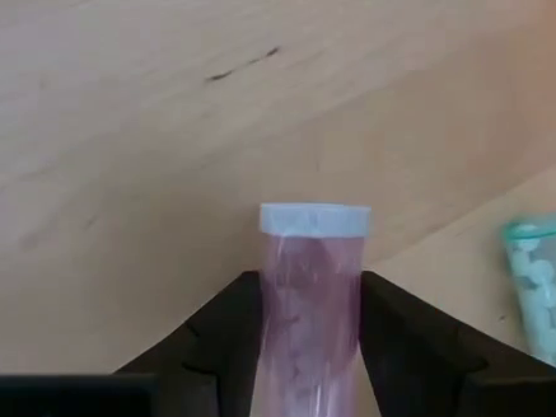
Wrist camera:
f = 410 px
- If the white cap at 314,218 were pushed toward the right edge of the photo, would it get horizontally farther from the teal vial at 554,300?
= no
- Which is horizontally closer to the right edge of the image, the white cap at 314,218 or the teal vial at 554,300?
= the teal vial
